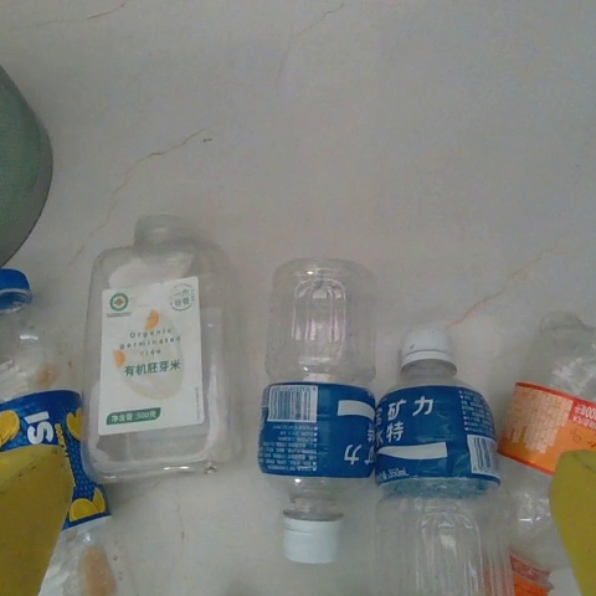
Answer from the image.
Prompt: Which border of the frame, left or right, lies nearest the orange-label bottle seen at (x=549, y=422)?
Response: Right.

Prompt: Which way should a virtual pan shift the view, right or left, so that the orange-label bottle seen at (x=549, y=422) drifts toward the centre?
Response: Right.

